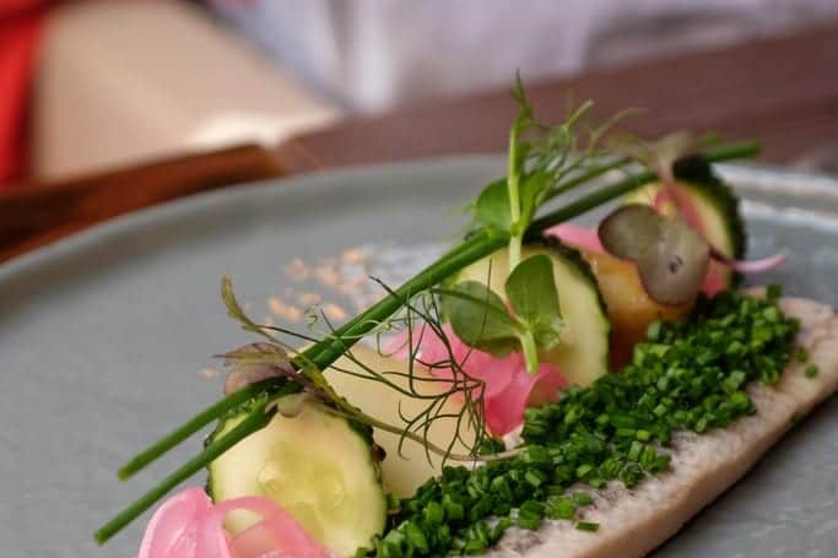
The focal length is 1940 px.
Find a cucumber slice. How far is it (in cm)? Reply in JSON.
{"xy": [307, 477], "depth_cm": 35.2}
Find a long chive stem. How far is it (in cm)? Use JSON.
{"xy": [365, 325], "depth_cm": 36.8}
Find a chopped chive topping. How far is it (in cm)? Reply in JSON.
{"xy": [579, 451], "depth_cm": 37.1}
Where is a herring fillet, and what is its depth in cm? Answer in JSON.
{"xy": [574, 550], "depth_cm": 35.2}
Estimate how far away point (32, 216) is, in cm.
49.8
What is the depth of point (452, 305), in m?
0.392
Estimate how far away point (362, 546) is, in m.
0.351
